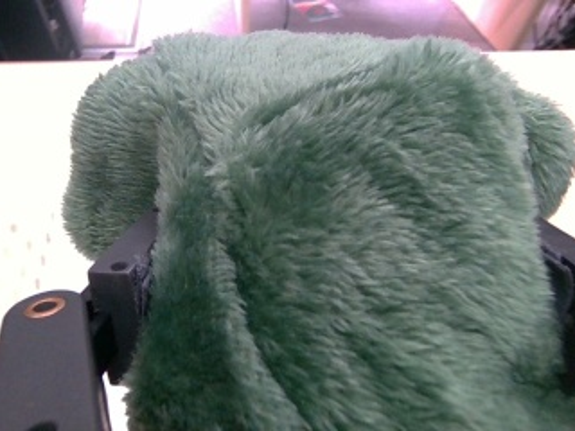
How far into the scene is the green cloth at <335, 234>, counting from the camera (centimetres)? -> Approximately 6.5 cm.
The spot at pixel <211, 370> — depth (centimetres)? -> Somewhere near 6.3 cm.
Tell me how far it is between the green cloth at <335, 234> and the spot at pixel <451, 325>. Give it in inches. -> roughly 0.9 in
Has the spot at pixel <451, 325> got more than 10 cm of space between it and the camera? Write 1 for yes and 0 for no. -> 0
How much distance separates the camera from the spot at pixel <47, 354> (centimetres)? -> Estimated at 5.7 cm.
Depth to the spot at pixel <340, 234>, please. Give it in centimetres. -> Roughly 6.5 cm.
